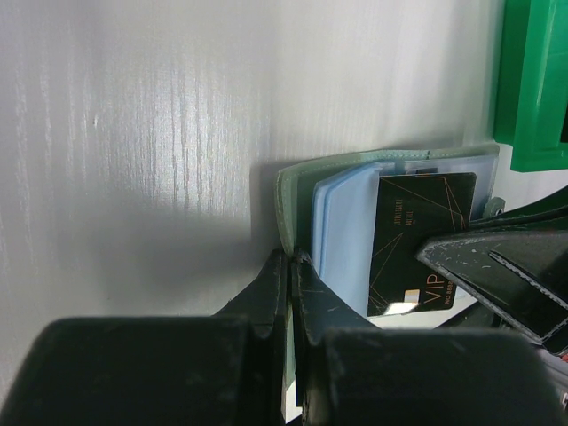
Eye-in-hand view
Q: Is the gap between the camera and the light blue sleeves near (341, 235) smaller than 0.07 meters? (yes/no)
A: No
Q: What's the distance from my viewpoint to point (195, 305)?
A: 0.130 meters
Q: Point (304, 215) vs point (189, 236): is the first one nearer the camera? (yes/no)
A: No
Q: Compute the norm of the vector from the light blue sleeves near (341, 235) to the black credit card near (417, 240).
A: 0.052 meters
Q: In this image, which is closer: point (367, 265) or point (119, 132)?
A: Point (119, 132)
